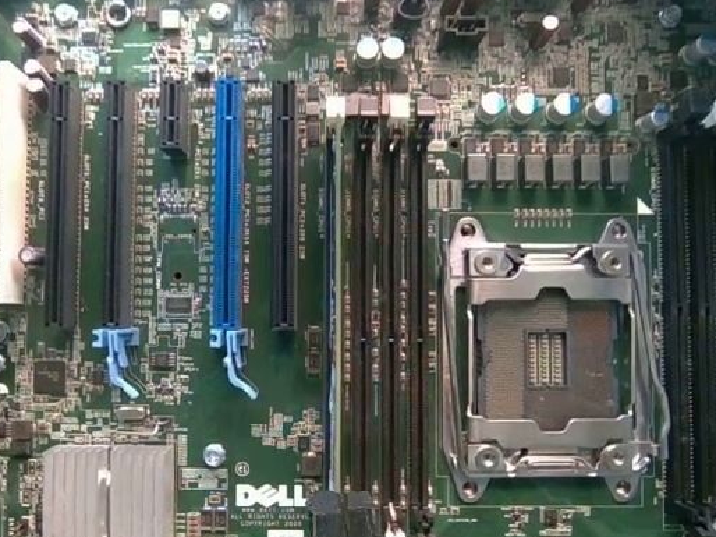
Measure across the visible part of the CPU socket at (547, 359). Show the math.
Physical size ≈ 8.3 cm
Opposite edges: (547, 244), (547, 476)
Apparent size = 476 - 244 = 232 px
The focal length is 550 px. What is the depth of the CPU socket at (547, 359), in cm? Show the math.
Depth = focal length · physical size / apparent size = 550 · 8.3 / 232 = 19.7 cm
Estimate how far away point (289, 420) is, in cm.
20.2
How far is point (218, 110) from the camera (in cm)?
19.8
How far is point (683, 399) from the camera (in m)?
0.199
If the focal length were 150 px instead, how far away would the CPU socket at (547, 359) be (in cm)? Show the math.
Depth = focal length · physical size / apparent size = 150 · 8.3 / 232 = 5.4 cm
